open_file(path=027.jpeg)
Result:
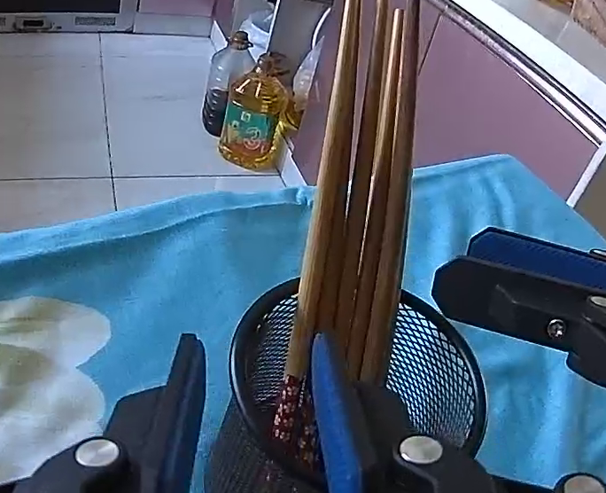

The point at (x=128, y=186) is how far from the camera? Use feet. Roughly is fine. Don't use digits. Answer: Five feet.
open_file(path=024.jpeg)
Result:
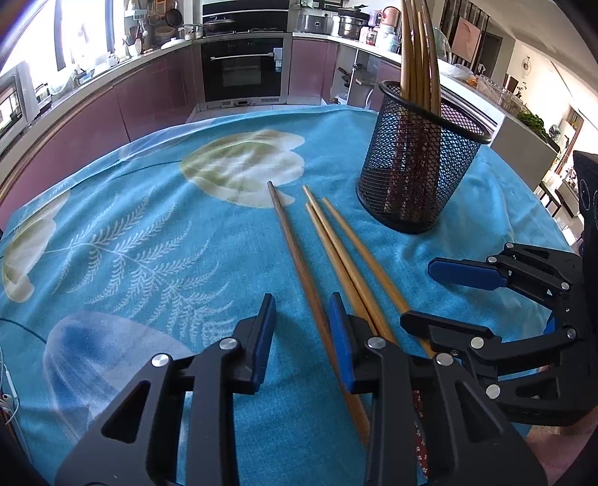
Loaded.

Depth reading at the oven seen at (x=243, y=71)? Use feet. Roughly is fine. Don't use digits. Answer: Five feet.
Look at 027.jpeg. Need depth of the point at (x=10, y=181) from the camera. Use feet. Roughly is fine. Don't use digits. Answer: Four feet.
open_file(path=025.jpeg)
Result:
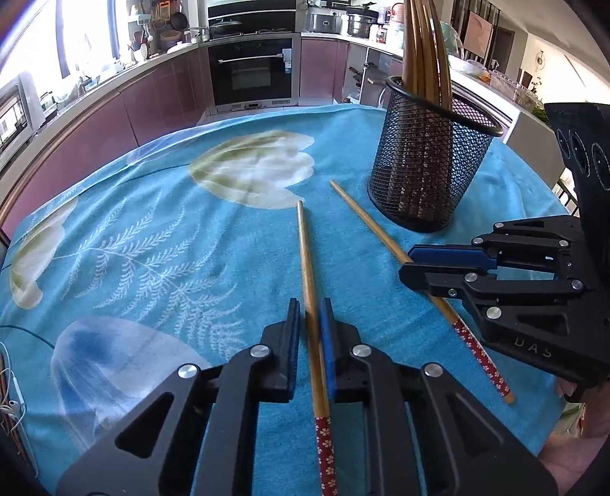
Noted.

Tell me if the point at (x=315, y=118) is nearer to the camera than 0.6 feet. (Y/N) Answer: N.
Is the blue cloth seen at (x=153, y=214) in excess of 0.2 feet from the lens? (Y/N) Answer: Y.
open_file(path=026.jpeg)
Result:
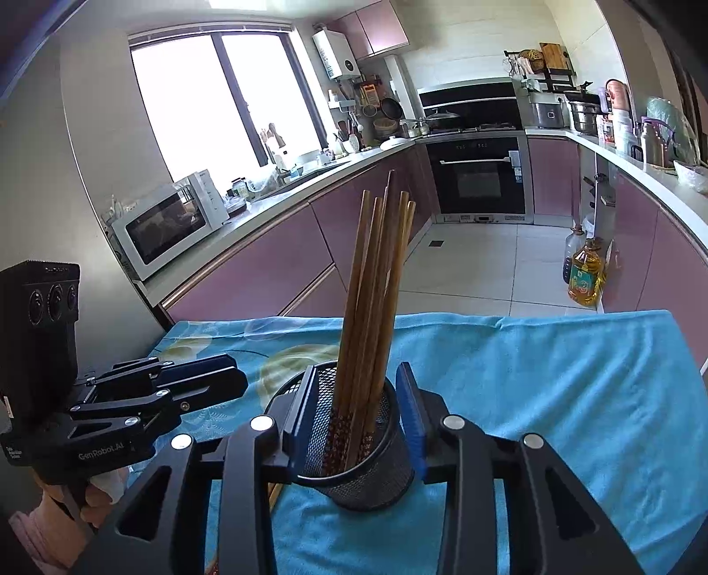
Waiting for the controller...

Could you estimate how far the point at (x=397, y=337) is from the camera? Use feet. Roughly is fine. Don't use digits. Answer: One foot.
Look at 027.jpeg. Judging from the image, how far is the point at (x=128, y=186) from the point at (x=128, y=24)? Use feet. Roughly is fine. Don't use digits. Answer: Three feet.
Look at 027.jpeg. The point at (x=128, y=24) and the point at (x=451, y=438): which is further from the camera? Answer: The point at (x=128, y=24).
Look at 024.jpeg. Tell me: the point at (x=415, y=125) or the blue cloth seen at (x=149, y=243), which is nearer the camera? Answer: The point at (x=415, y=125).
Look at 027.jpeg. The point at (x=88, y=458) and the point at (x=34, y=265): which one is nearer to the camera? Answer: The point at (x=88, y=458).
